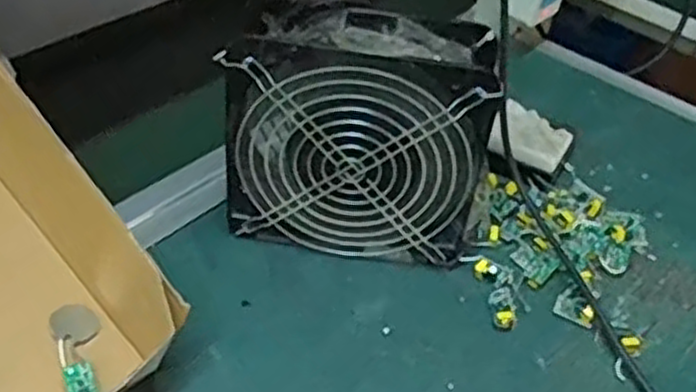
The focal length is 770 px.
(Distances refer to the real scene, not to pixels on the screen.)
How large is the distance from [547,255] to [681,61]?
47.1 cm

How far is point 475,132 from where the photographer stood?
17.00 inches

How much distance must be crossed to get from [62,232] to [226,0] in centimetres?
41.2

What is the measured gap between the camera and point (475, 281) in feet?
1.602

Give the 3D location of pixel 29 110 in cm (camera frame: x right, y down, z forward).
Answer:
(-17.8, -4.8, 43.3)

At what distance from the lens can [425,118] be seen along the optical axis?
426 mm

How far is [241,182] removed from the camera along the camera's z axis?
0.471 meters

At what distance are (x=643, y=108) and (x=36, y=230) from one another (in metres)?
0.496

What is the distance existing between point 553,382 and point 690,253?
0.514 feet

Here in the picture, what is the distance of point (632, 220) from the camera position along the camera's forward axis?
21.12 inches

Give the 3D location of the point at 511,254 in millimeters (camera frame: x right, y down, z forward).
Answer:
(108, 39, 510)

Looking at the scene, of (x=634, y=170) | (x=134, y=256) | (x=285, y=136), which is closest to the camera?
(x=134, y=256)

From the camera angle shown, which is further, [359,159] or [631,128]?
[631,128]

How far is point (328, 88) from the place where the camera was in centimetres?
42.1

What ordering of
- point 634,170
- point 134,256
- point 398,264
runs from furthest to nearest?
1. point 634,170
2. point 398,264
3. point 134,256

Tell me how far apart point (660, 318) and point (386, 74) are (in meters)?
0.240

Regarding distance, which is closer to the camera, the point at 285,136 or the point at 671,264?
the point at 285,136

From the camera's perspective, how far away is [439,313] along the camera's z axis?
472 mm

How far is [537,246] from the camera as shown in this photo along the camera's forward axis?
0.508 m

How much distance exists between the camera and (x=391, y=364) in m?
0.442

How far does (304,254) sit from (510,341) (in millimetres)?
140

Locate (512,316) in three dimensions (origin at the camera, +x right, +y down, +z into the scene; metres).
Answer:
(0.099, 0.072, 0.465)
